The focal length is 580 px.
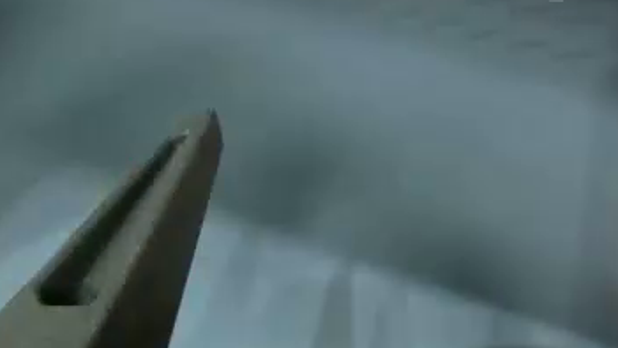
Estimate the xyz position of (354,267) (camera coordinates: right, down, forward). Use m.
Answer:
(0.021, 0.043, 0.266)

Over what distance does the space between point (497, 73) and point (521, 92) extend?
0.060 feet

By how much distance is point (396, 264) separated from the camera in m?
0.266

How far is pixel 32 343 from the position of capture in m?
0.077

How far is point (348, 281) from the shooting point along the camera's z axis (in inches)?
10.31

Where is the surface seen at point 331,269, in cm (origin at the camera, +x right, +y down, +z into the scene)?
(1.1, 4.3, 26.7)

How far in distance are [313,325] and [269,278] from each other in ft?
0.101

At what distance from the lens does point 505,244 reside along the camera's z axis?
0.880 ft

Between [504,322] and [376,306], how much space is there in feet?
0.183

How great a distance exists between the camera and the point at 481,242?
269 millimetres

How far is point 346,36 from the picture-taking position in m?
0.351

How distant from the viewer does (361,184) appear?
0.297m

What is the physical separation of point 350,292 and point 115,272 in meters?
0.182

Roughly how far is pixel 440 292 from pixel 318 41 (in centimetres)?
17.8

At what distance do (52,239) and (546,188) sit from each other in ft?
0.787

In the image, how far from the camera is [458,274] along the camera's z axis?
0.852 ft

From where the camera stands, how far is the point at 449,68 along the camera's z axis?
1.087ft

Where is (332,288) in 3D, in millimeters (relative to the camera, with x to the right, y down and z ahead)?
(12, 51, 261)
